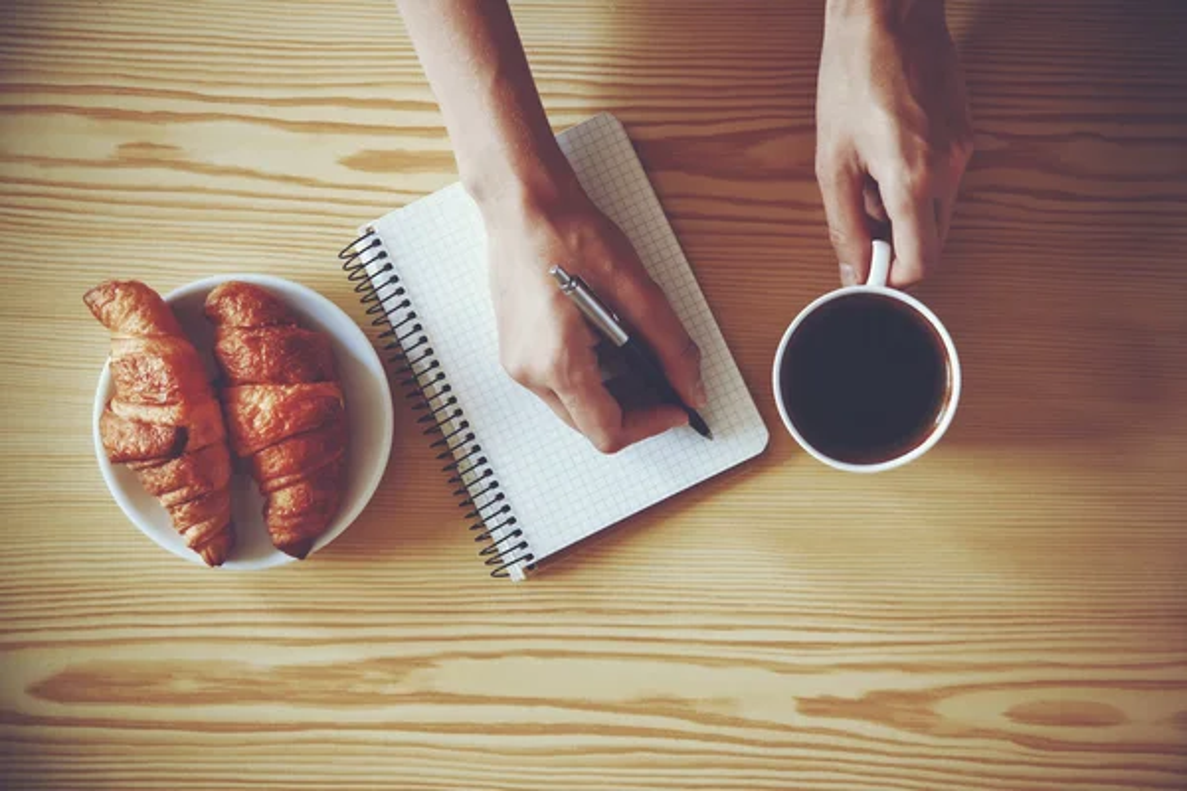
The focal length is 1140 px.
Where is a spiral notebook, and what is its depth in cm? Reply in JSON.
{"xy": [499, 416], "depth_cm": 65.1}
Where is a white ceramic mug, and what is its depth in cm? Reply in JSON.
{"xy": [914, 307], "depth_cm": 55.6}
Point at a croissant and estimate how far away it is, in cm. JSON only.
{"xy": [165, 416], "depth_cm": 59.9}
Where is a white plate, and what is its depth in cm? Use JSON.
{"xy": [242, 485], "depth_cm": 64.5}
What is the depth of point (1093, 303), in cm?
66.1
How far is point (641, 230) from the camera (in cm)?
65.6
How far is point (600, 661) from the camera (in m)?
0.659
